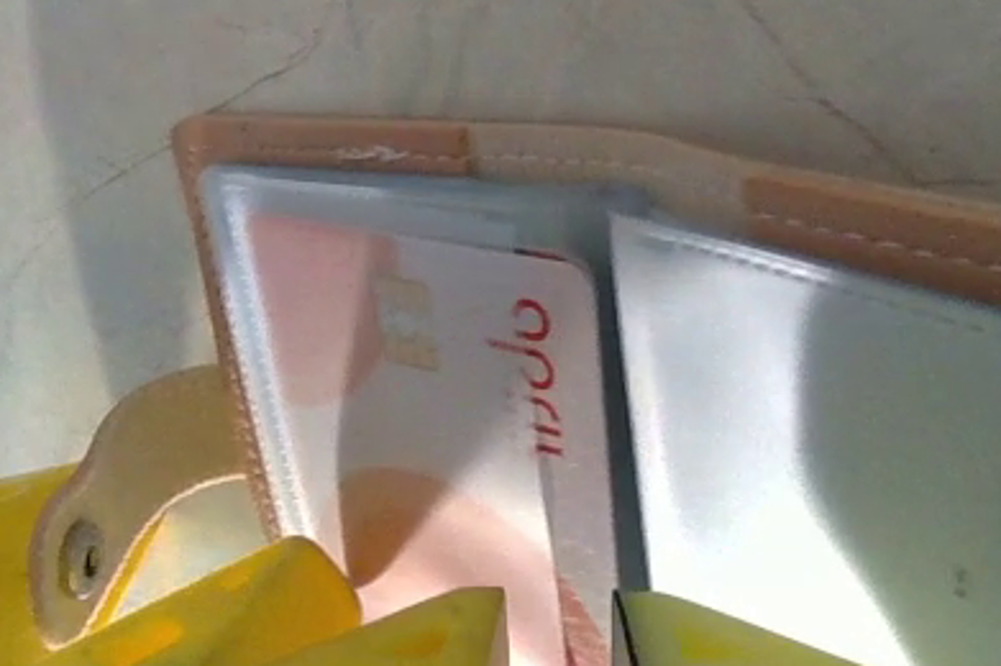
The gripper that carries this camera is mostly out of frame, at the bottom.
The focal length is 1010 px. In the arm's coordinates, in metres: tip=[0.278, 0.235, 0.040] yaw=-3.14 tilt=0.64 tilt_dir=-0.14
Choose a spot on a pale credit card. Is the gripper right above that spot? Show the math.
Pale credit card: at (433, 416)
Going straight down, the gripper lands at: (675, 532)
Error right in the picture ≈ -0.031 m
Error up in the picture ≈ 0.006 m
Picture right, in the arm's axes = (cos(yaw), sin(yaw)) = (cos(-3.14), sin(-3.14)) = (-1.000, -0.002)
Picture up, in the arm's axes = (-sin(yaw), cos(yaw)) = (0.002, -1.000)
Move = error right × picture right + error up × picture up = -0.031 × (-1.000, -0.002) + 0.006 × (0.002, -1.000) = (0.031, -0.006) m
Target = tip + move = (0.278, 0.235) + (0.031, -0.006) = (0.309, 0.229) m
Length of the move = √(0.031² + (-0.006)²) = 0.032 m
Lined up (within 0.02 m)? 0.032 ≥ 0.02, so no
